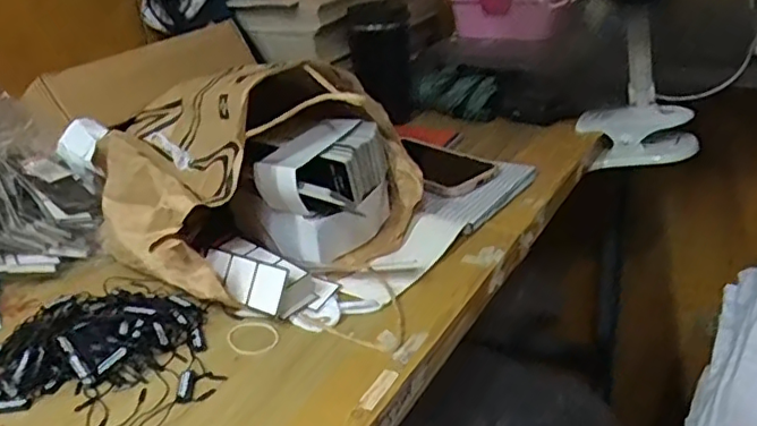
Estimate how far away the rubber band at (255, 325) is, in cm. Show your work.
Edge pixels: (225, 338), (279, 338)
Physical size ≈ 4.1 cm
Size in pixels = 279 − 225 = 54 px
Focal length ≈ 640 px
Depth = focal length × physical size ÷ size in pixels = 640 × 4.1 ÷ 54 = 48.6 cm
